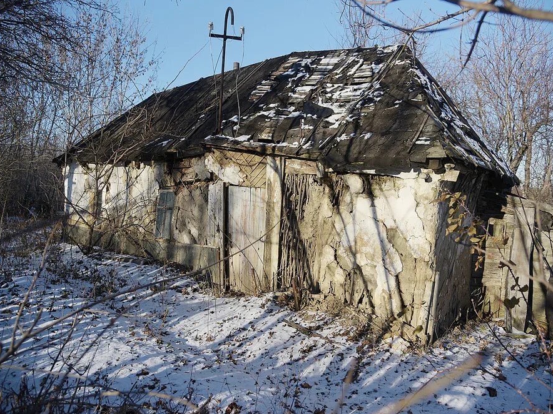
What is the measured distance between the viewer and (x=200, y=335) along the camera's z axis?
5607mm

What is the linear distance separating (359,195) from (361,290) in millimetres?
1416

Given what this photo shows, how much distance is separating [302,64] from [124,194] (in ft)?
16.9

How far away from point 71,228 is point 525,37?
645 inches

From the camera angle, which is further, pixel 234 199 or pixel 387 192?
pixel 234 199

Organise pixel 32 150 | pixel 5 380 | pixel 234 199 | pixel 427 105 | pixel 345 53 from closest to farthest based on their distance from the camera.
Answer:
pixel 5 380 → pixel 427 105 → pixel 234 199 → pixel 345 53 → pixel 32 150

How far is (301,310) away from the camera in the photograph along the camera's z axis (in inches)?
248

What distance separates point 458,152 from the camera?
5.04 meters

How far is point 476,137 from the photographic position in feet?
22.8

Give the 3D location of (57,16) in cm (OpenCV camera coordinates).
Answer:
(-354, -308, 656)

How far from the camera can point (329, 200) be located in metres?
6.13

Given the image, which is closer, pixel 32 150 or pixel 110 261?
pixel 110 261

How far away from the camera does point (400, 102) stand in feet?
20.6

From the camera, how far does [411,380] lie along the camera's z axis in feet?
15.1

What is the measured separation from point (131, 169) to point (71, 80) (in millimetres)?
2265

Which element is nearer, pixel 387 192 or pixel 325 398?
pixel 325 398

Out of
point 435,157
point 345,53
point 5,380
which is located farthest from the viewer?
point 345,53

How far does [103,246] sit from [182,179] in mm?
3518

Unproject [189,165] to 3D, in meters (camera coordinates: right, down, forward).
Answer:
(-1.75, -0.84, 8.09)

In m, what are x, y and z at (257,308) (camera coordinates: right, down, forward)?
(-0.30, 1.59, 6.25)

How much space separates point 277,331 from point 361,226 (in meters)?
1.92

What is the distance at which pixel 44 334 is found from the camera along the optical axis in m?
5.08

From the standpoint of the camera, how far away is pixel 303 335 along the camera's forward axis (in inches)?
218
